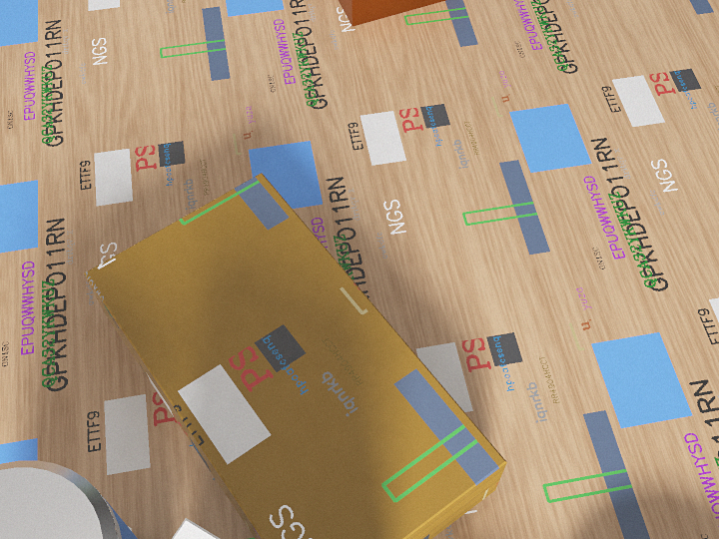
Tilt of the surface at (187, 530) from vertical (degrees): 89
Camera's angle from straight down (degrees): 31
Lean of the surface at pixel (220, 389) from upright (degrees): 90
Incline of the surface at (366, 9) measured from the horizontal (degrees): 90
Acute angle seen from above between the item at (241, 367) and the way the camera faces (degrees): 36
